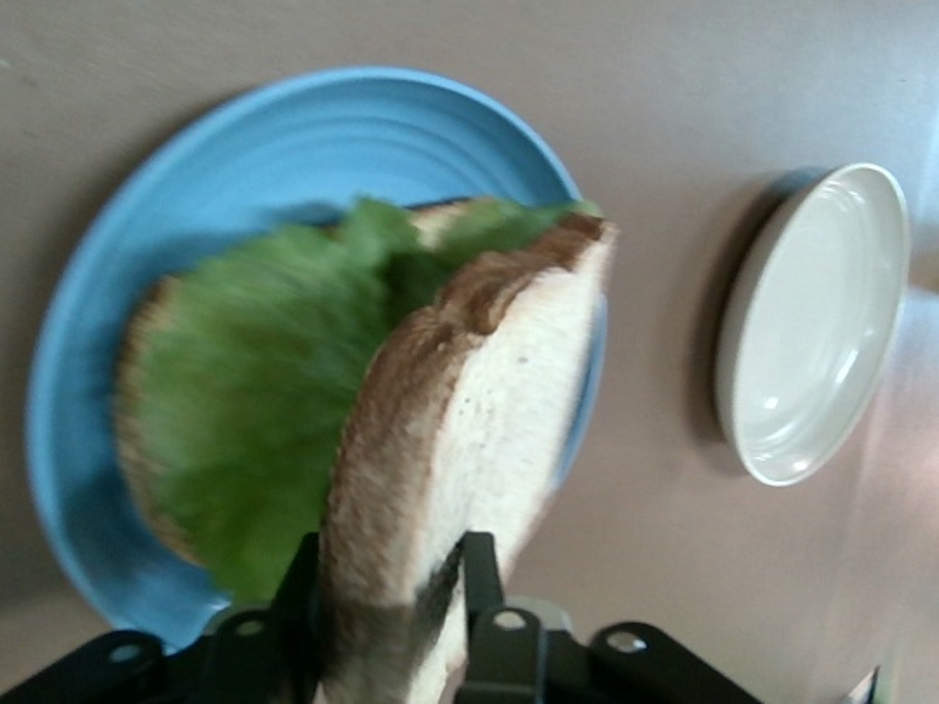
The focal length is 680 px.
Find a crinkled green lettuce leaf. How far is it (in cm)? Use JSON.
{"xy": [251, 378], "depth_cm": 18.3}
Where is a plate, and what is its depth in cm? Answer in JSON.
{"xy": [811, 317], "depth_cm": 43.1}
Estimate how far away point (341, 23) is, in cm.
20.7
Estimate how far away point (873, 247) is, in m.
0.44
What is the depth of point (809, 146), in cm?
38.9
